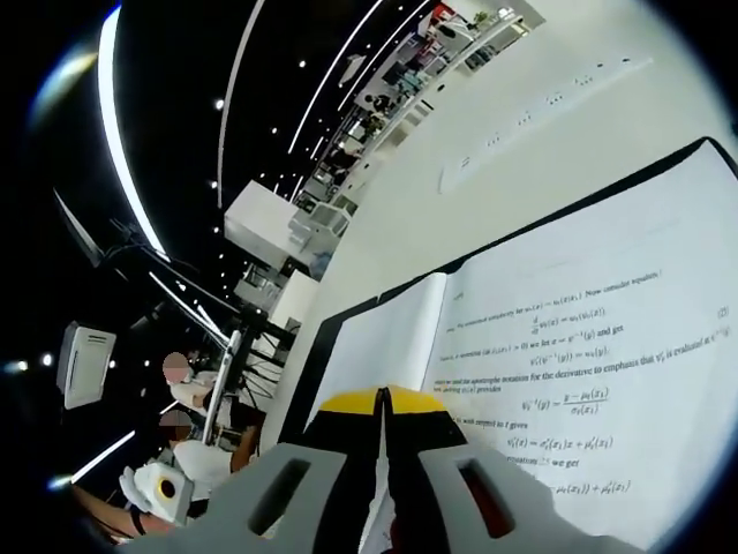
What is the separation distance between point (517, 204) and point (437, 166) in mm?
204

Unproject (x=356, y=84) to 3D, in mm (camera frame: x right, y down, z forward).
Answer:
(-489, -4471, 4169)

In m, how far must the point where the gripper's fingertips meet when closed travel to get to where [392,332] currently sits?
0.057

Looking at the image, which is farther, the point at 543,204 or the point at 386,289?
the point at 386,289

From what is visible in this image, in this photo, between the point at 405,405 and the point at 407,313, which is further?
the point at 407,313

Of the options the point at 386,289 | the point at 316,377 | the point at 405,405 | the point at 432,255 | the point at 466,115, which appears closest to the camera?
the point at 405,405

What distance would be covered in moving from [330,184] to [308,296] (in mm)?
3614

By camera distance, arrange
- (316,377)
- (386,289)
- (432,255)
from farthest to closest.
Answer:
1. (316,377)
2. (386,289)
3. (432,255)

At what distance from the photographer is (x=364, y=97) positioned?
4.225 metres

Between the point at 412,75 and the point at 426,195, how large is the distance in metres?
5.444

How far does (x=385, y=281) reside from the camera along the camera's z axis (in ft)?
0.844

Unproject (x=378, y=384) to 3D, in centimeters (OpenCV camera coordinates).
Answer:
(0.0, 6.9, 15.3)

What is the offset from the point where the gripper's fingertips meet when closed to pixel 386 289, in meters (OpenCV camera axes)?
(0.004, -0.055, 0.116)

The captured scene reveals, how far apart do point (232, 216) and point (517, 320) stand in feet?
15.938

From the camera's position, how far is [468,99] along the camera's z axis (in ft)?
1.204

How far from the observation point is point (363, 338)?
0.221 meters

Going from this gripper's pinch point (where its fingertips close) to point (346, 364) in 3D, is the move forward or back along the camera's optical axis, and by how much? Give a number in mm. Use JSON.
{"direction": "forward", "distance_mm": 101}

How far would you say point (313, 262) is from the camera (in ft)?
13.261

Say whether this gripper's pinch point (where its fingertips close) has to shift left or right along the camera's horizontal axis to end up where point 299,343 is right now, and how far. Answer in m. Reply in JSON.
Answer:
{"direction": "left", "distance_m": 0.171}

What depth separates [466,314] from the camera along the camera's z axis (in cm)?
11.3

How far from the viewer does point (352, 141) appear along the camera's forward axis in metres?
4.601

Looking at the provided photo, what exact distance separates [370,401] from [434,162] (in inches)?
13.68

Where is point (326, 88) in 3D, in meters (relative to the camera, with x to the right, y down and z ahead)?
(-1.157, -4.353, 4.099)

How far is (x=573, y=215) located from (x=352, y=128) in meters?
5.548

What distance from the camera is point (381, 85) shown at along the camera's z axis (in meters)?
4.024

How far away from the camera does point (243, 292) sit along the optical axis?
4.497m

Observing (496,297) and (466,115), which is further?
(466,115)
